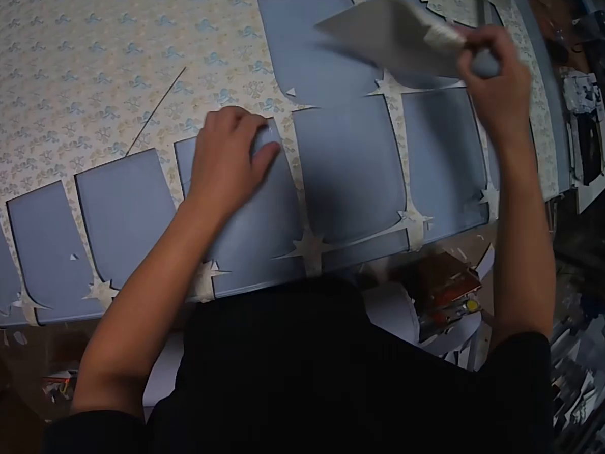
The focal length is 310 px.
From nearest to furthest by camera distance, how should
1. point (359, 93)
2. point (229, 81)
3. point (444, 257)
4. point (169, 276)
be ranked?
1. point (169, 276)
2. point (229, 81)
3. point (359, 93)
4. point (444, 257)

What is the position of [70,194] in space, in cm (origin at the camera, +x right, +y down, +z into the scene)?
(-37.6, -5.4, 41.0)

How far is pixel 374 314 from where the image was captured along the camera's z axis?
1.119 metres

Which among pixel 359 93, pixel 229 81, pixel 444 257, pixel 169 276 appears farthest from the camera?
pixel 444 257

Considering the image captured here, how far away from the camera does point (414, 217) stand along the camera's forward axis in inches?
20.29

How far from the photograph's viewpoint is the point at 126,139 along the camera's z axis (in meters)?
0.409

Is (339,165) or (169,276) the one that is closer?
(169,276)

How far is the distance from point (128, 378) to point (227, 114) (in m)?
0.342

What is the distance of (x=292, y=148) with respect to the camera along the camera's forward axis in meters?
0.461

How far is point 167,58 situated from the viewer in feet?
1.300

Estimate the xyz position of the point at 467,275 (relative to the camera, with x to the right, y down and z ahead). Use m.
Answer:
(0.791, 0.225, 1.317)

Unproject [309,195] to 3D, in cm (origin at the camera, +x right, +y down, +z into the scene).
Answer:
(1.0, -4.7, 47.7)

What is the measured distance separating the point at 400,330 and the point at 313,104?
0.968 meters

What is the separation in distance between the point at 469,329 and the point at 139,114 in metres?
1.807

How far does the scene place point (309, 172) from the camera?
47.3 centimetres

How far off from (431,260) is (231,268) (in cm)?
121.0

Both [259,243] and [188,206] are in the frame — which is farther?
[259,243]

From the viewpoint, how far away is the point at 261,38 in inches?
16.42

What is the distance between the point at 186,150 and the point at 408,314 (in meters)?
1.069

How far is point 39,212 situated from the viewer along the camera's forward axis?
1.329 ft

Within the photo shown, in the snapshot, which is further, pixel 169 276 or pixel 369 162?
pixel 369 162

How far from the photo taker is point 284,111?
1.465 ft

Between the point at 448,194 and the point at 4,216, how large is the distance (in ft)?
2.741
